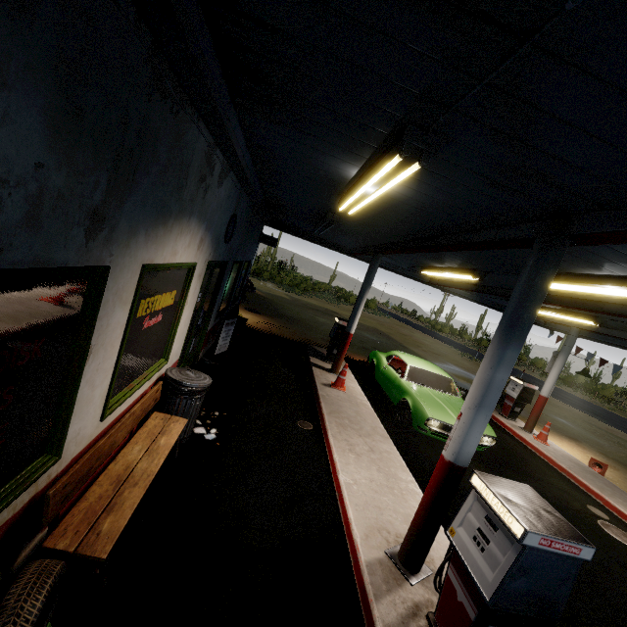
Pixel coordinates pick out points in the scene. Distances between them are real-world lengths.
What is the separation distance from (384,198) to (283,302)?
2067 cm

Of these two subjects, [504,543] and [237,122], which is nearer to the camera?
[504,543]

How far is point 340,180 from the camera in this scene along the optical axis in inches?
175

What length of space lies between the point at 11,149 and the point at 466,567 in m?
4.07

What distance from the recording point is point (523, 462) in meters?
8.49

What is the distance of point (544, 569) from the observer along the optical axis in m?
2.38

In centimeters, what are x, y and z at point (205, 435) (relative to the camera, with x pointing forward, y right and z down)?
(493, -170, 192)

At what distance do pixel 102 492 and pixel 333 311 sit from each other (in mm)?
30385

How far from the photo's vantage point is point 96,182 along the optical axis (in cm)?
185

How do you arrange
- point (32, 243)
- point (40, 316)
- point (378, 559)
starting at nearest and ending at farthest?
point (32, 243) < point (40, 316) < point (378, 559)

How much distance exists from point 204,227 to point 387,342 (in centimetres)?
1931

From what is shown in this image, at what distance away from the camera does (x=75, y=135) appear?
1577 mm

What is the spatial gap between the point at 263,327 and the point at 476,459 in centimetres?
875

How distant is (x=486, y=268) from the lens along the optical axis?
7039mm

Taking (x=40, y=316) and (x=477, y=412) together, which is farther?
(x=477, y=412)

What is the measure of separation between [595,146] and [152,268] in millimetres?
3507

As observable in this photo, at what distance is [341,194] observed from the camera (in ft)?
16.9

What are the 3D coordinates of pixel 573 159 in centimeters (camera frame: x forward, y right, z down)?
(215, 178, -106)

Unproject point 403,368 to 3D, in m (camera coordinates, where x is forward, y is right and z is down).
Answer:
(9.62, 2.75, 1.70)

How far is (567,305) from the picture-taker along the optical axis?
6852 mm

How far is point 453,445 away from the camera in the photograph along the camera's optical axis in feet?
11.0

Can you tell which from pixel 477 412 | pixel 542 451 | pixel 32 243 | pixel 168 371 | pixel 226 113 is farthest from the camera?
pixel 542 451

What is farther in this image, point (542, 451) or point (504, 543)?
point (542, 451)
